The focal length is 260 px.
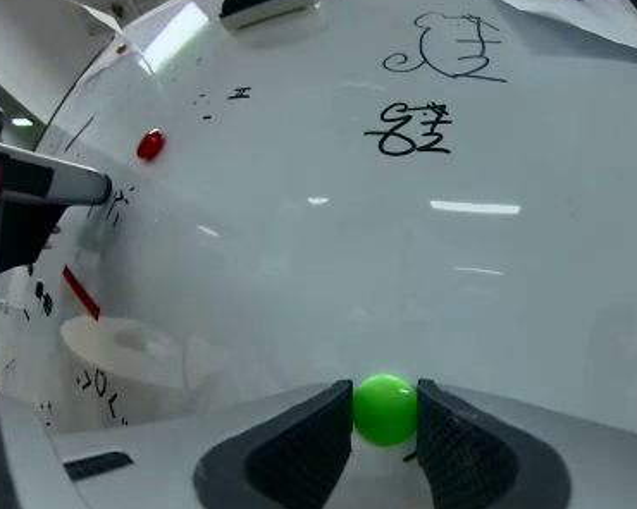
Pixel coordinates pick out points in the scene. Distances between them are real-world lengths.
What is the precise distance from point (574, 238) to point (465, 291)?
0.214ft

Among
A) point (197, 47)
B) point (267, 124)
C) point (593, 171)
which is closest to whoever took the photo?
point (593, 171)

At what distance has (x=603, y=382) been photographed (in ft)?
0.217

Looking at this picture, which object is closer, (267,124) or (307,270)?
(307,270)

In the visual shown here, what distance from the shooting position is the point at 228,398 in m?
0.130

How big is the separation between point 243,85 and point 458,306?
23.4 cm

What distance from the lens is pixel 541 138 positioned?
0.349 feet

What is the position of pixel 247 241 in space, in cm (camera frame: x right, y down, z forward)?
(-4.1, -0.7, 15.2)

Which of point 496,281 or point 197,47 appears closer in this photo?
point 496,281

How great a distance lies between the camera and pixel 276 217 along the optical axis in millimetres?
149

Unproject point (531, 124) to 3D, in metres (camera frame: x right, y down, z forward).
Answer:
(0.121, -0.080, 0.111)

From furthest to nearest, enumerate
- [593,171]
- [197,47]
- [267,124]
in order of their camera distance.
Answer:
1. [197,47]
2. [267,124]
3. [593,171]

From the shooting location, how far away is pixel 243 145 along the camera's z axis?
177 millimetres

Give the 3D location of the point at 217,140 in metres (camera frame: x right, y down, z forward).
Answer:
(-0.078, -0.084, 0.190)

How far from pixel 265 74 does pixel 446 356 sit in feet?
0.793

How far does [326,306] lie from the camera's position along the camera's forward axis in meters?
0.125

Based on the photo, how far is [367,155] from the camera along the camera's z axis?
140 millimetres

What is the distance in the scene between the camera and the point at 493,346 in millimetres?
92

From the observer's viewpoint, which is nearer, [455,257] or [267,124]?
[455,257]

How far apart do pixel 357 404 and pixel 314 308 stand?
4.9 centimetres

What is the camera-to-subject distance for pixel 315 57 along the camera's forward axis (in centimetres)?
18.5

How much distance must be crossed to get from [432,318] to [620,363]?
0.325 feet

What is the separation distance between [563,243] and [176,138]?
11.28 inches
